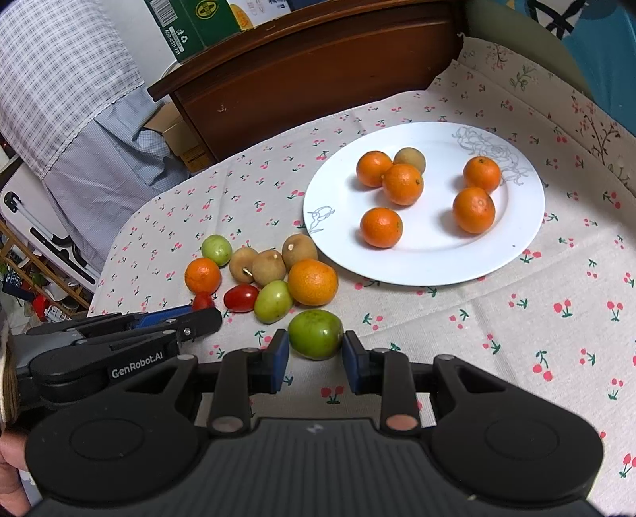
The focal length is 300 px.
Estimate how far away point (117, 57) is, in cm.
45.1
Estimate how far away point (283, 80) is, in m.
0.367
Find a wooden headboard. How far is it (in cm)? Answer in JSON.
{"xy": [332, 56], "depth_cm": 33.6}
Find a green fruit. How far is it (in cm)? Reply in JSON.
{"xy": [317, 333], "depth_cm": 14.5}
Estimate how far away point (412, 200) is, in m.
0.215
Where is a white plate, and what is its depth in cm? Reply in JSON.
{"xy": [433, 252], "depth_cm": 18.9}
